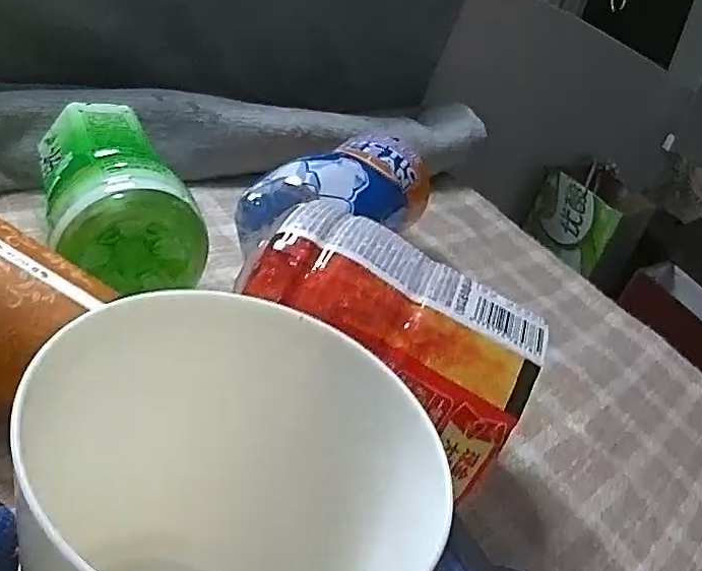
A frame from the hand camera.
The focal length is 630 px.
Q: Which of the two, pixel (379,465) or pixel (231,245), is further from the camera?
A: pixel (231,245)
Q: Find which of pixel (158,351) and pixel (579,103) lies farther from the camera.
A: pixel (579,103)
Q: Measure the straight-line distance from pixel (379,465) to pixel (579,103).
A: 729 millimetres
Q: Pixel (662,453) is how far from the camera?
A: 311 millimetres
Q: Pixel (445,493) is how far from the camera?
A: 105 millimetres
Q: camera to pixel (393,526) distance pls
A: 115 millimetres
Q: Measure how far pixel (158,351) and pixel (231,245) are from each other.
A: 212 millimetres
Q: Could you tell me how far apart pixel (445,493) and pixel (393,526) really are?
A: 17 millimetres
